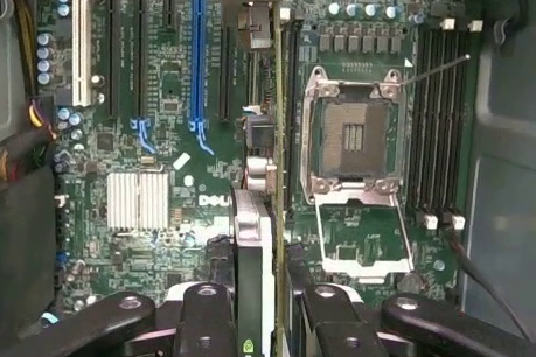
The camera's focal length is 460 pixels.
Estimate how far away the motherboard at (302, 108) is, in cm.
33.7
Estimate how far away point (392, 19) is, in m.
0.331
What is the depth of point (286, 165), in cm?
33.7
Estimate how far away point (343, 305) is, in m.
0.102
